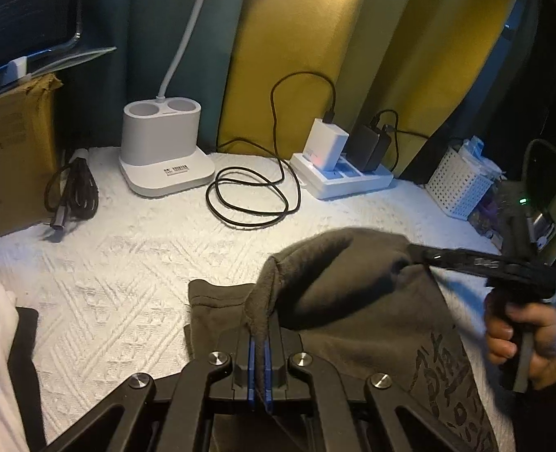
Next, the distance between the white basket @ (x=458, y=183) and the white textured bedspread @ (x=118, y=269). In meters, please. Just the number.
0.551
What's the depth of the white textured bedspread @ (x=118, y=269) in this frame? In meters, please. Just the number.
0.165
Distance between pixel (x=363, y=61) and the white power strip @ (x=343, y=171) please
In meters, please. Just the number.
0.162
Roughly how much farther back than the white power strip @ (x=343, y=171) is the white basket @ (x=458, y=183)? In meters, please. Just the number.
0.057
